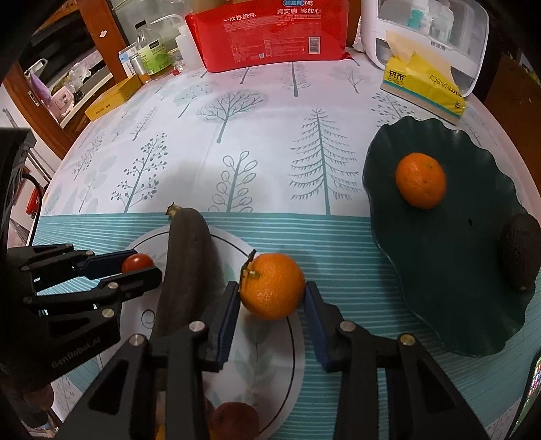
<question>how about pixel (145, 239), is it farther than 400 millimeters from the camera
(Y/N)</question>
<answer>N</answer>
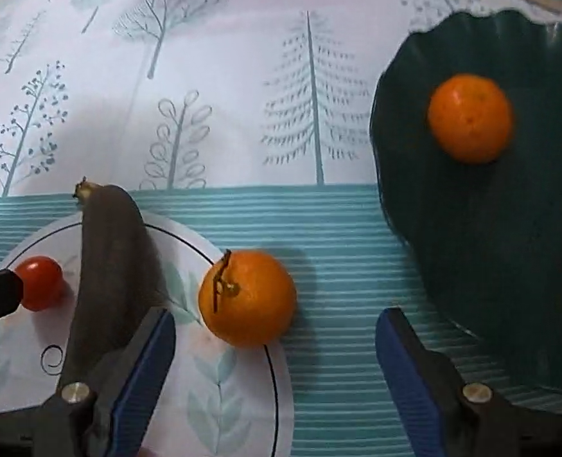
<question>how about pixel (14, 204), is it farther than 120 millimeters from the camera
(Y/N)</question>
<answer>Y</answer>
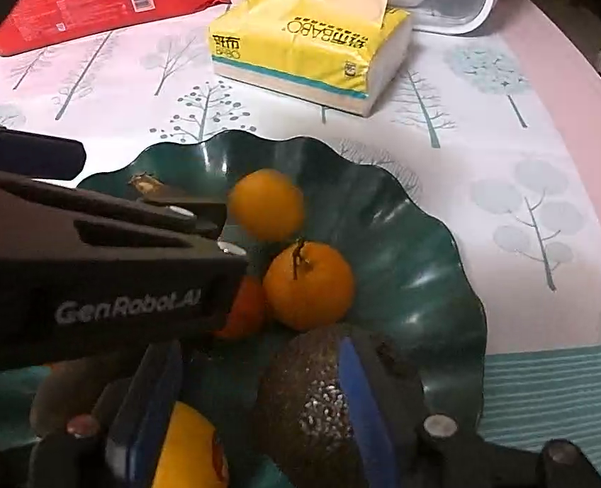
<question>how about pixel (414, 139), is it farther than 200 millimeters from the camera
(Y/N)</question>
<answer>Y</answer>
